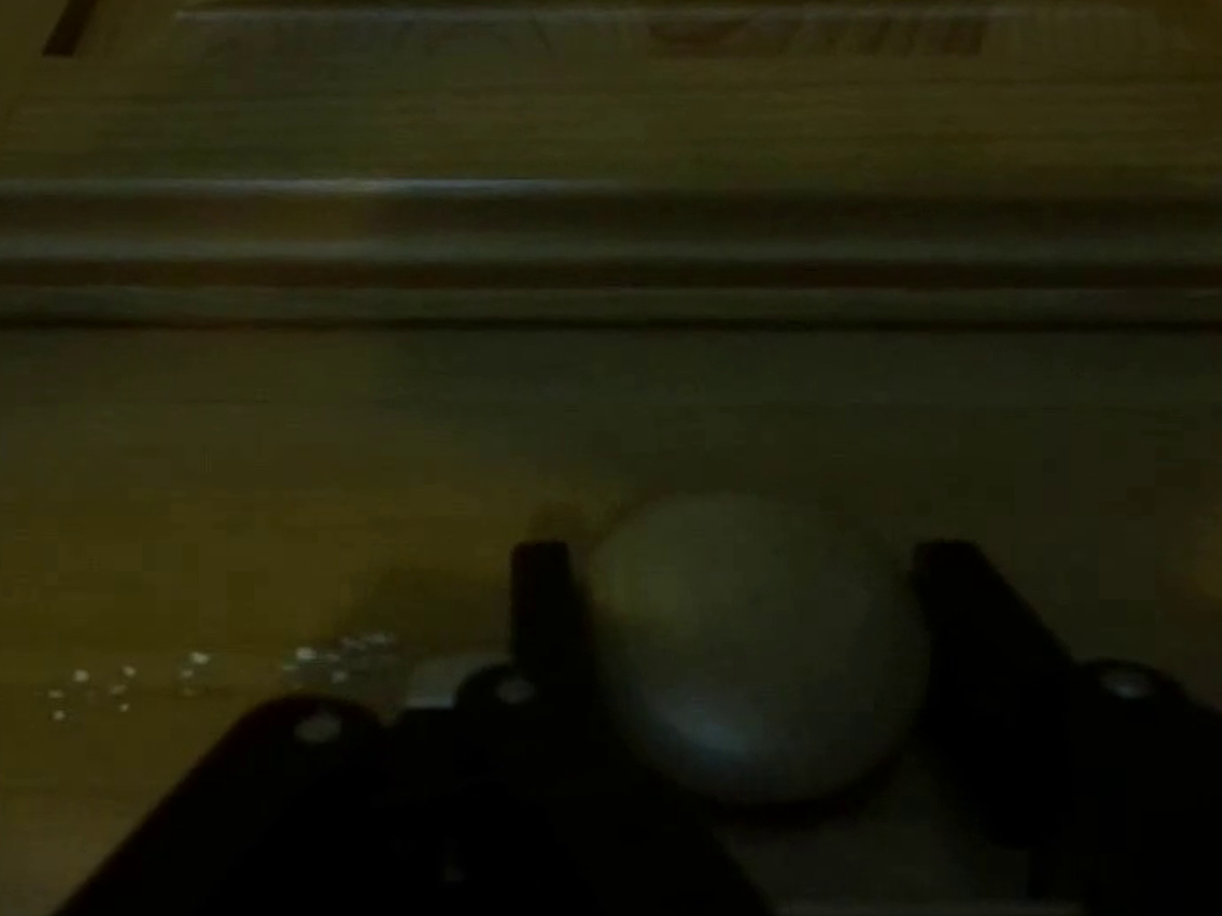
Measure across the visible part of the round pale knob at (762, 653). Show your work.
Actual size ≈ 4.2 cm
Endpoints: (737, 494), (786, 802)
Size in the image = √((786 - 737)² + (802 - 494)²) = 312 px
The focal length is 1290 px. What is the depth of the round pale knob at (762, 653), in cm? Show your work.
Depth = focal length × actual size / size in the image = 1290 × 4.2 / 312 = 17.4 cm
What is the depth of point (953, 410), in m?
0.217
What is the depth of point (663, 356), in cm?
22.7
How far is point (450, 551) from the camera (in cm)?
19.8
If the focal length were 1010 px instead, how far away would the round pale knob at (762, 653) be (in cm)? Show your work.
Depth = focal length × actual size / size in the image = 1010 × 4.2 / 312 = 13.6 cm
